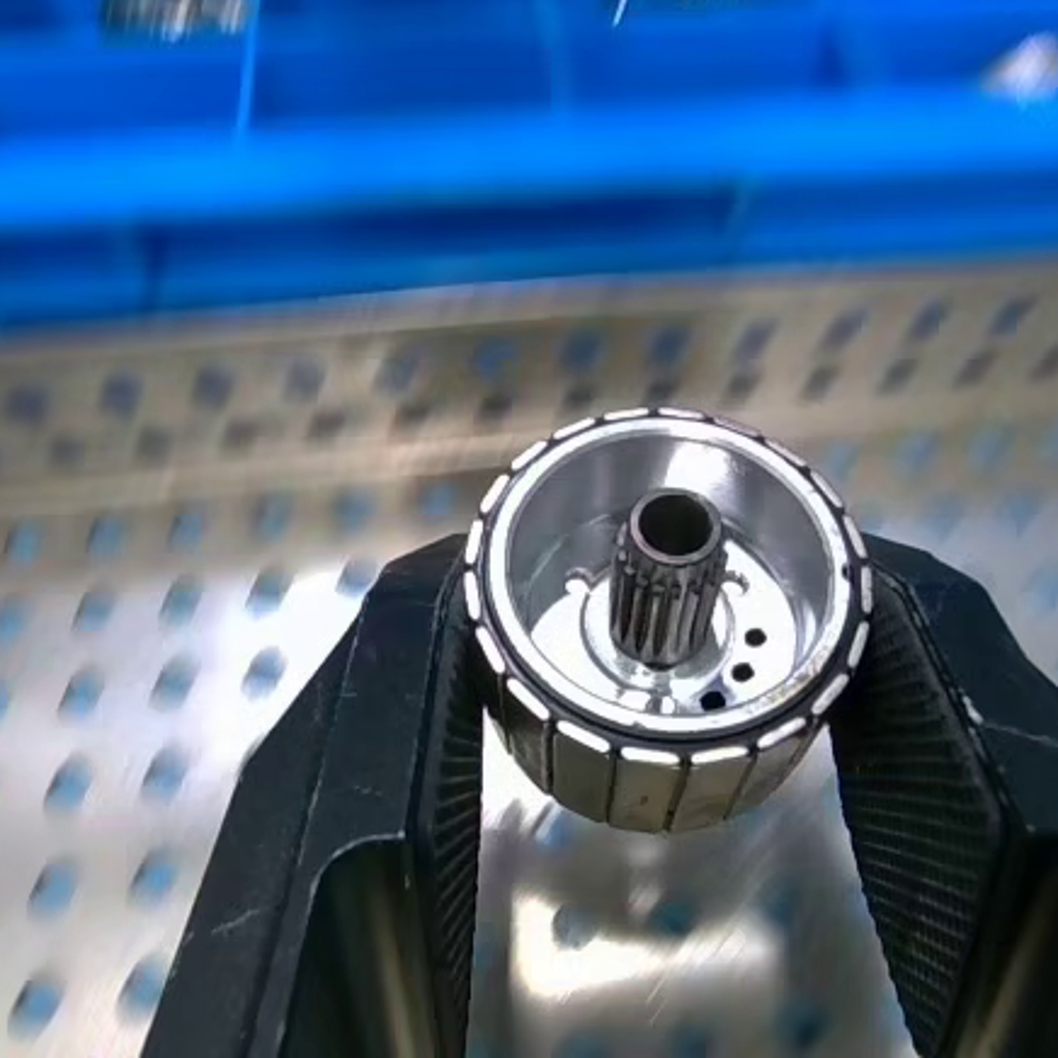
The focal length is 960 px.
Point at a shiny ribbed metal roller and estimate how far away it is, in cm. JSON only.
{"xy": [673, 590], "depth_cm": 7.6}
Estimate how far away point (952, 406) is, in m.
0.169
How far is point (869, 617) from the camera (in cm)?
7.9
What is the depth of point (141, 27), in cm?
17.6
